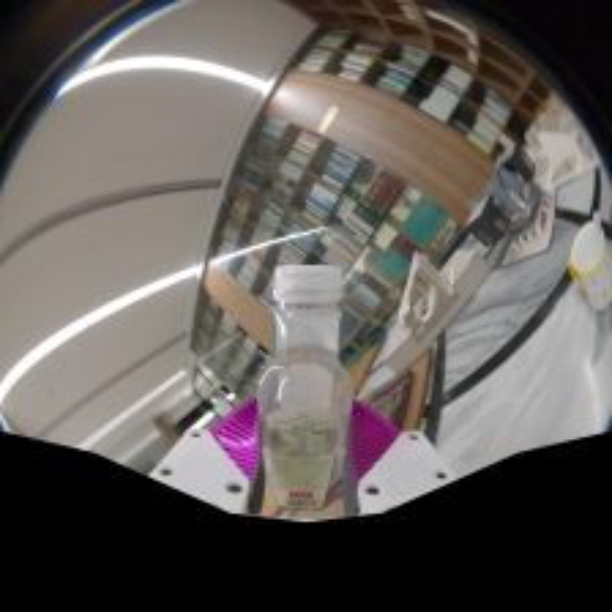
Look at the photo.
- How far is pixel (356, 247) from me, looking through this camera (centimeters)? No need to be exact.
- ~232 cm
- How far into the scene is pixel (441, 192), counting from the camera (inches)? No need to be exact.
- ~67 in
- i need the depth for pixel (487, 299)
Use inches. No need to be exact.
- ~22 in
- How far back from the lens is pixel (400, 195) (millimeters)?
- ~1917 mm
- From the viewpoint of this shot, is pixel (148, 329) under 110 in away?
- no
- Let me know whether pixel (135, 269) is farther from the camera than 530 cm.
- no
